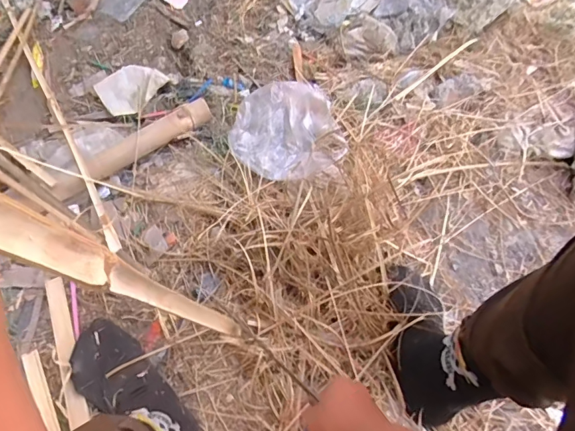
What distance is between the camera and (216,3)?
102.4 centimetres

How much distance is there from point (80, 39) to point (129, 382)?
80.9cm

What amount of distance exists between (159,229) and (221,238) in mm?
127

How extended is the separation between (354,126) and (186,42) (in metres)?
0.44

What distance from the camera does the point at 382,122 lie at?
0.87 metres

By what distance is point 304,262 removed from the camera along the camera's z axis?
696mm

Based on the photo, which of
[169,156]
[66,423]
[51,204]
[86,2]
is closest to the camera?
[66,423]

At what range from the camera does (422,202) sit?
0.78 meters

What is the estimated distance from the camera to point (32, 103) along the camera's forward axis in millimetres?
897

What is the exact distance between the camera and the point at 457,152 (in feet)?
2.73

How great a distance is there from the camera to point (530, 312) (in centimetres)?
41.5

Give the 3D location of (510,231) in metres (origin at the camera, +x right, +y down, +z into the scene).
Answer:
(0.397, 0.029, 0.790)

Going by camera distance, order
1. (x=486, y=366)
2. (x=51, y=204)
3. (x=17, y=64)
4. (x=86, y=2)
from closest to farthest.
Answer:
(x=486, y=366) < (x=51, y=204) < (x=17, y=64) < (x=86, y=2)

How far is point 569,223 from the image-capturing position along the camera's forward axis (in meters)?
0.80

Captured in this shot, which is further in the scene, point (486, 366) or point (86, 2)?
point (86, 2)

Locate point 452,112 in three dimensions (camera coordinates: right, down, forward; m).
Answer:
(0.328, -0.206, 0.872)

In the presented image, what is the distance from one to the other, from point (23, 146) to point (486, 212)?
91.2cm

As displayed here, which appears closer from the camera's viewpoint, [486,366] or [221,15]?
[486,366]

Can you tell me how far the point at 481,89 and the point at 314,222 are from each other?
489mm

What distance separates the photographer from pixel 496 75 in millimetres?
934

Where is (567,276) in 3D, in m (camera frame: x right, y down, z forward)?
(0.234, 0.051, 0.373)

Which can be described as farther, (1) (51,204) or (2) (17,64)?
(2) (17,64)

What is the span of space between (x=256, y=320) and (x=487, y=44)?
80.9 centimetres
